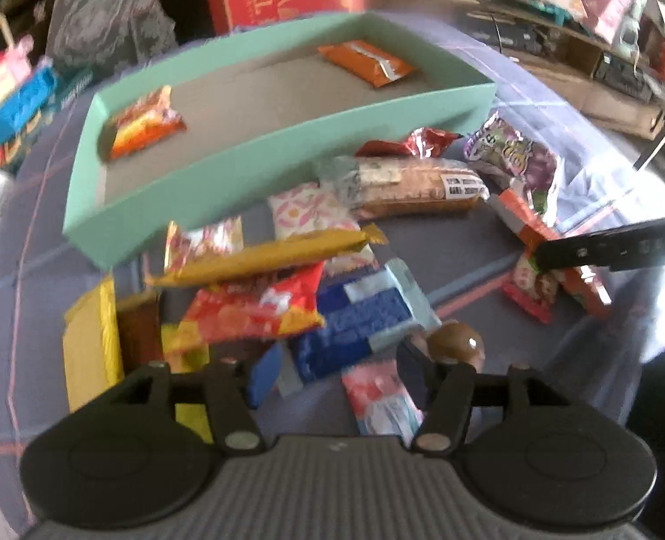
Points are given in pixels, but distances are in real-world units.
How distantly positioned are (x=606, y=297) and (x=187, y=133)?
39.4 cm

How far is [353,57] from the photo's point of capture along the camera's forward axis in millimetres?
330

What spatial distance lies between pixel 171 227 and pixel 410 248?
0.170 meters

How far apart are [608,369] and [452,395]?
0.638ft

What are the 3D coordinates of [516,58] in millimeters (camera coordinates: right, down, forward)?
(622, -718, 798)

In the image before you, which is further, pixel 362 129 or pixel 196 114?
pixel 196 114

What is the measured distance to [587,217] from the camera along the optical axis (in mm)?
231

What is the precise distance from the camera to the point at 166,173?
0.864ft

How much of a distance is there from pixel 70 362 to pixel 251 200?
0.589 ft

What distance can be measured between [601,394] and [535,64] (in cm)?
114.9

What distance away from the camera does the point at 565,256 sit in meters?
0.156

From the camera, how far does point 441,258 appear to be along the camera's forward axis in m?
0.215

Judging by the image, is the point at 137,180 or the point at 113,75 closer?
the point at 137,180

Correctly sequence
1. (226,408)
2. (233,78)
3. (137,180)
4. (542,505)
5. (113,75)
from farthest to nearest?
(113,75)
(233,78)
(137,180)
(226,408)
(542,505)

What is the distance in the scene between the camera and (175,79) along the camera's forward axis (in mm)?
317

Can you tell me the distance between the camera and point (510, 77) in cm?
37.0

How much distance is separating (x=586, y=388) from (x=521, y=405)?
0.526 ft

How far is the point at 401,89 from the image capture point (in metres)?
0.317

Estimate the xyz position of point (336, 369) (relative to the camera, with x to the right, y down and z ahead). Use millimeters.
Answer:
(2, 55, 175)

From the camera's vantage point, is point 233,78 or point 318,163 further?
point 233,78

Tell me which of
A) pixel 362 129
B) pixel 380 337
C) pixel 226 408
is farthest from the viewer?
pixel 362 129

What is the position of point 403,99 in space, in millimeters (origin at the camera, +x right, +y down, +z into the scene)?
(54, -130, 220)

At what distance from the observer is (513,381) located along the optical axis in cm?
8.1
